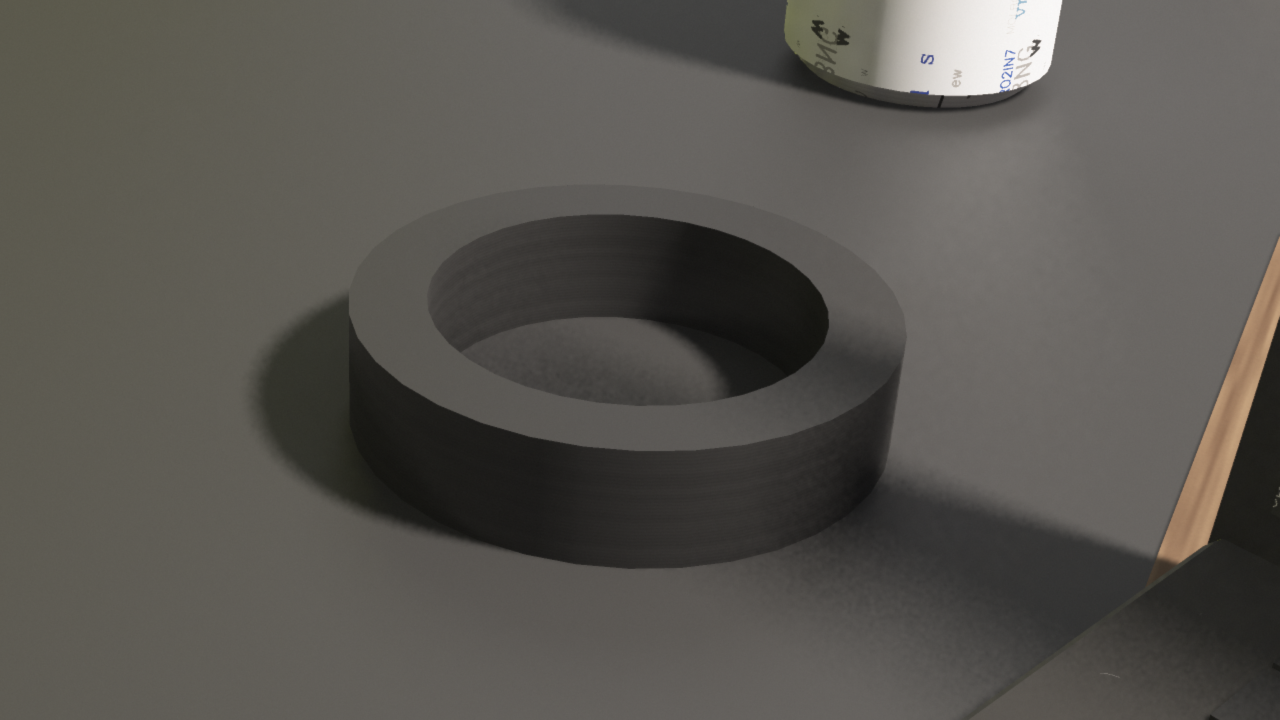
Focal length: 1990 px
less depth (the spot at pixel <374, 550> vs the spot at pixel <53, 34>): The spot at pixel <374, 550>.
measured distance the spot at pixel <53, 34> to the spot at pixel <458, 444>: 25.8 cm.
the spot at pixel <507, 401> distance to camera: 34.2 cm.
